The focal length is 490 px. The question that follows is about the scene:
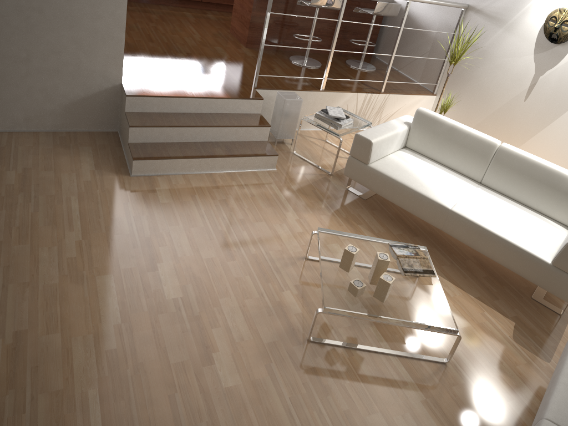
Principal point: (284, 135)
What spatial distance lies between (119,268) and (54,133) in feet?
5.65

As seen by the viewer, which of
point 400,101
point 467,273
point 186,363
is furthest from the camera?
point 400,101

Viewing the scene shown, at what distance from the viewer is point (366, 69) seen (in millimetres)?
5962

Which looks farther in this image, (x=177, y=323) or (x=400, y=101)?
(x=400, y=101)

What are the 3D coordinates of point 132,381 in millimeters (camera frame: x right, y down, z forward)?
(-687, 1116, 2198)

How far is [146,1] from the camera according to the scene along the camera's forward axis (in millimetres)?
6764

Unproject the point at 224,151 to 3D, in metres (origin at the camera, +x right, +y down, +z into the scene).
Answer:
(-0.49, 0.14, 4.00)

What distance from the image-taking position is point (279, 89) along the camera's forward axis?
15.6 ft

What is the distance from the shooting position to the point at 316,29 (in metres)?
6.07

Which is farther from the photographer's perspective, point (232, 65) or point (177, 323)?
point (232, 65)

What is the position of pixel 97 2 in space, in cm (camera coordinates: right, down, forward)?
(-142, -102, 371)

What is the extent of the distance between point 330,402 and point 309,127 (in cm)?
312

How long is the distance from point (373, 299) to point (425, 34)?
3982mm

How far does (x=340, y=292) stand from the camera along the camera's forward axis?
2636mm

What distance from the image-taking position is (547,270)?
10.1 feet

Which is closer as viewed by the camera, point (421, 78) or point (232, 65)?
point (232, 65)

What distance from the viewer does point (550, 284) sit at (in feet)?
10.1

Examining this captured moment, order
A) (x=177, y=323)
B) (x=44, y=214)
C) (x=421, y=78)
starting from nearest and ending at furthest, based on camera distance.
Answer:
(x=177, y=323), (x=44, y=214), (x=421, y=78)

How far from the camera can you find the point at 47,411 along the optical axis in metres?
2.01

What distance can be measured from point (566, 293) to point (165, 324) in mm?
2439

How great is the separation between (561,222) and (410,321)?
1724 millimetres

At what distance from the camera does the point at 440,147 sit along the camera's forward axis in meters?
4.03

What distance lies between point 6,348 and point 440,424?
2057mm
